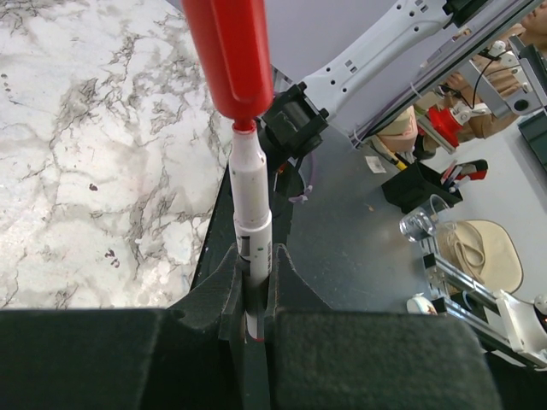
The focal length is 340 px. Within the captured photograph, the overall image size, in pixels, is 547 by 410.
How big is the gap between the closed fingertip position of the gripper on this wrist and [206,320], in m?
0.083

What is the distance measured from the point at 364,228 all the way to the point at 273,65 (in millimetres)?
411

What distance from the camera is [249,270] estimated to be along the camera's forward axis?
0.106 m

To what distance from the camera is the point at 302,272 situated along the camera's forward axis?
50.4 cm

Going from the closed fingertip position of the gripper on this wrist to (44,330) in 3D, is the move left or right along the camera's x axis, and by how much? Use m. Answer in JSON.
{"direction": "left", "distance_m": 0.016}

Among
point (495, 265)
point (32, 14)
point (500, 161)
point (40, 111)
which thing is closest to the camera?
point (40, 111)

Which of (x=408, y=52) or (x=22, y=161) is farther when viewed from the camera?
(x=408, y=52)

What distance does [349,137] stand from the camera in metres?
0.837

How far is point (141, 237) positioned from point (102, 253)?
46 millimetres

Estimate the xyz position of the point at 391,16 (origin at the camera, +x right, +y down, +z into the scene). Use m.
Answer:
(0.143, -0.238, 0.410)

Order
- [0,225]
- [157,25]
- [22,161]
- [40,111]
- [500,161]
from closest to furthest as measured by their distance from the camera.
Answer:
[0,225] < [22,161] < [40,111] < [157,25] < [500,161]

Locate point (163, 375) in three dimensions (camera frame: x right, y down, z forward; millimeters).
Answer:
(-14, 20, 41)

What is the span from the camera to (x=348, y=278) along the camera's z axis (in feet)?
1.860

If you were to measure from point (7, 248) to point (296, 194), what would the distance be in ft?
1.320

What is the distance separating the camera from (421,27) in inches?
15.88

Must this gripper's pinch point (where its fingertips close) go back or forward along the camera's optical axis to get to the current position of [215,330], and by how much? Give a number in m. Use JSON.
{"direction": "back", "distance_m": 0.090}

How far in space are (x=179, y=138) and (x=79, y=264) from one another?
0.228 m

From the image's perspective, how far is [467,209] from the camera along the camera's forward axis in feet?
8.055

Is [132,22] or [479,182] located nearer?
[132,22]

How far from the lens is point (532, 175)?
226.7 centimetres

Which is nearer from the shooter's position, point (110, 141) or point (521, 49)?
point (110, 141)

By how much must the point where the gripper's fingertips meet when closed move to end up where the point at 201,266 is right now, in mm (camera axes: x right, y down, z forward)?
(-84, 51, 254)

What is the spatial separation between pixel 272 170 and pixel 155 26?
32.4cm

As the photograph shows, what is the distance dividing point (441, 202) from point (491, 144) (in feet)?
7.541

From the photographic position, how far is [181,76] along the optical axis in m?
0.551

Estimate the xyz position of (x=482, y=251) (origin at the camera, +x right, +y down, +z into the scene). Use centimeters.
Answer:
(84.6, 17.4, 136.3)

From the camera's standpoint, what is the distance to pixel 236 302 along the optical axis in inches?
3.33
